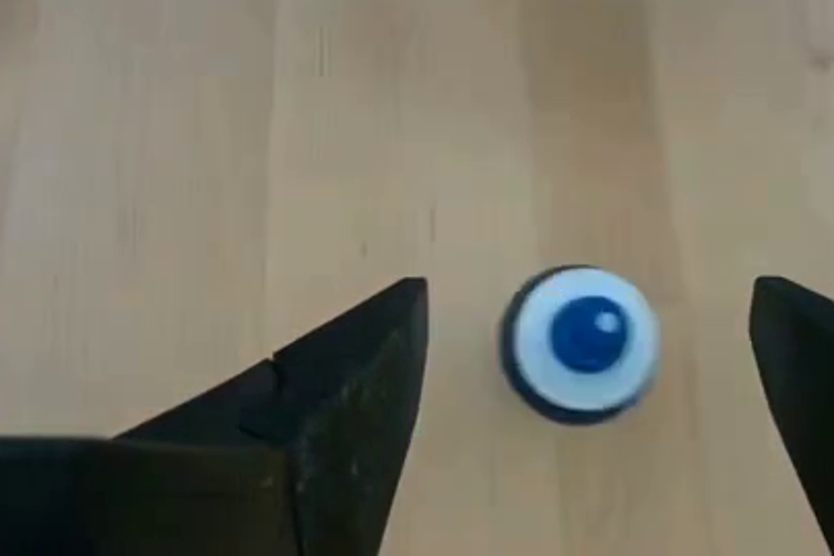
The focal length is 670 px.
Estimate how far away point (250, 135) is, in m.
0.245
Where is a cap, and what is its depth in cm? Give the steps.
Position in the image: (581, 344)
Endpoints: (562, 362), (617, 306)
Size in pixels = √((617 - 562)² + (362 - 306)²) = 78 px
Actual size ≈ 1.5 cm
Depth = focal length × actual size / size in pixels = 670 × 1.5 / 78 = 12.9 cm
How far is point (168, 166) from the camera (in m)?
0.241
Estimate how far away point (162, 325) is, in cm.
22.4
